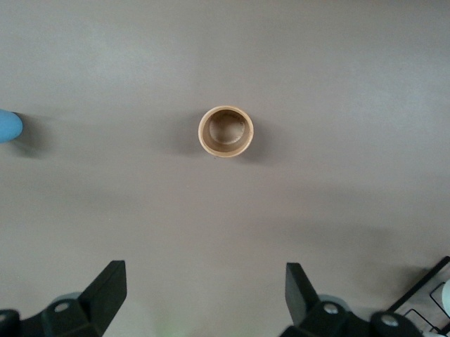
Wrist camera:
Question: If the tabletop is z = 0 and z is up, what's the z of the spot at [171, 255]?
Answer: 0.0 cm

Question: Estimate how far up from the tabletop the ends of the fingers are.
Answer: 39.3 cm

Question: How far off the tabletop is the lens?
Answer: 54.0 cm

